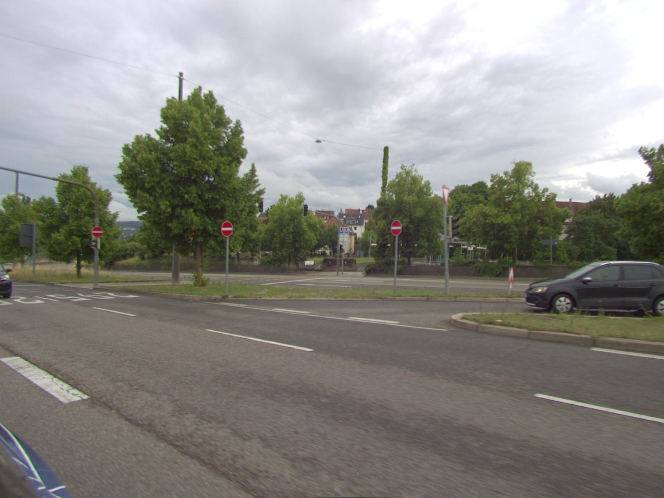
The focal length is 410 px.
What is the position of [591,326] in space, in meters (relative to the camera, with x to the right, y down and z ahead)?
(5.05, 1.47, 7.83)

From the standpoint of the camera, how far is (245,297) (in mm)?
16017

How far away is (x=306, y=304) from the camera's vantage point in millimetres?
14427

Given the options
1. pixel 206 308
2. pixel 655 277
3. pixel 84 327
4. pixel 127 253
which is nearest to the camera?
pixel 84 327

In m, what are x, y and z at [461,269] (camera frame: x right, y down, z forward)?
(10.16, 1.59, 31.91)

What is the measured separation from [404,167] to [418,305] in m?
24.1

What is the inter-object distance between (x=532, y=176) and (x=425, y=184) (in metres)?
8.61

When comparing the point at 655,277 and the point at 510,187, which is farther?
the point at 510,187

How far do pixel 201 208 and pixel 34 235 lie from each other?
24.2 meters

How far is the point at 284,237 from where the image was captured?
45.1 metres

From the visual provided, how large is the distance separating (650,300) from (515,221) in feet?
62.9

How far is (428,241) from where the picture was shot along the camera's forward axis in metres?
35.6

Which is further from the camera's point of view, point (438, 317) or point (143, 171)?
point (143, 171)

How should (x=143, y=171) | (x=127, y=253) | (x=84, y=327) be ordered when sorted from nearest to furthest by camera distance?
(x=84, y=327), (x=143, y=171), (x=127, y=253)

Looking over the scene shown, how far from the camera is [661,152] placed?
24965 mm

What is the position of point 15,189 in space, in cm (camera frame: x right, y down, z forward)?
(-3656, -666, 4983)

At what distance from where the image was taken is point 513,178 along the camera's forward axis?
101 feet

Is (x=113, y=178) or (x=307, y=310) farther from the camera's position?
(x=113, y=178)

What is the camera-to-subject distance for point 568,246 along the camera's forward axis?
1077 inches

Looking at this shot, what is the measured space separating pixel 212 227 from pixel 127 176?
424 cm

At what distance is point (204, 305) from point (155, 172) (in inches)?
293

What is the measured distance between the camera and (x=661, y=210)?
872 inches

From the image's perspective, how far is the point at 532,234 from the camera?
30.7m
